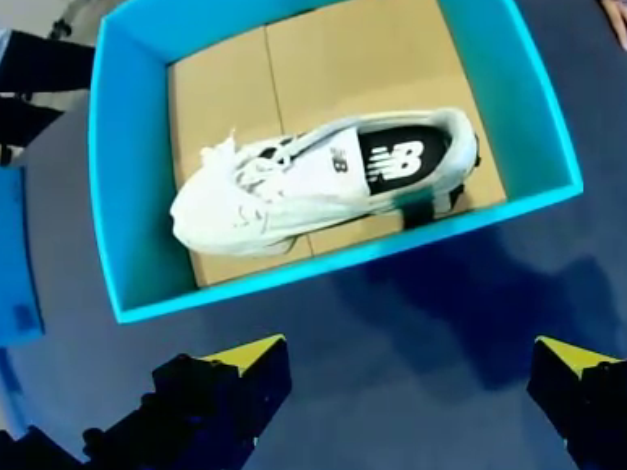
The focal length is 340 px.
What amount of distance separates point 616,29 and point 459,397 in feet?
1.781

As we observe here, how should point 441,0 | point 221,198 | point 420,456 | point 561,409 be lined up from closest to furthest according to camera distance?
point 561,409, point 221,198, point 441,0, point 420,456

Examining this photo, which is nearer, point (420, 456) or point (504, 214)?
point (504, 214)

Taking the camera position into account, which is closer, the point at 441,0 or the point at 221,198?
the point at 221,198

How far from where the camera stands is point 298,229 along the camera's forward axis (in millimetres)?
276

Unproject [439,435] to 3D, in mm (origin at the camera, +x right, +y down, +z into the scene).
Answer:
(130, 238, 330)

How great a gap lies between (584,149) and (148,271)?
489 mm

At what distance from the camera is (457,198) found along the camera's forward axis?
320 millimetres

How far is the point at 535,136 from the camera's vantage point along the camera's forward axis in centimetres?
21.4

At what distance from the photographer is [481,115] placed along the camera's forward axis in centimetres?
30.8

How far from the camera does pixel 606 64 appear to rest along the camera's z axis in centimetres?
27.9

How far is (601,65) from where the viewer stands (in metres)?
0.281

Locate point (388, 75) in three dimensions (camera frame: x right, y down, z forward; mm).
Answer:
(73, -173, 335)

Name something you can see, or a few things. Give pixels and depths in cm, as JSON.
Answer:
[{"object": "table", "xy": [405, 292], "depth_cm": 33.7}]

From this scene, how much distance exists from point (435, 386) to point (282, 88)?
14.57 inches

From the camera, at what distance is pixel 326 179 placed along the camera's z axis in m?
0.245

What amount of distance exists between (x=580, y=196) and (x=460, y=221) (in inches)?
9.14

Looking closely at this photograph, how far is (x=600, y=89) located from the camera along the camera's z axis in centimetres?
28.3
